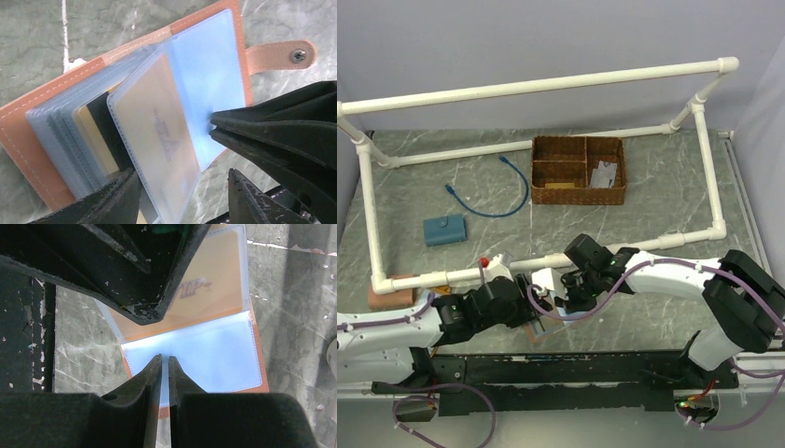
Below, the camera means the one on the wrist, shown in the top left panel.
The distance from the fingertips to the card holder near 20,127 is 7.6 centimeters.
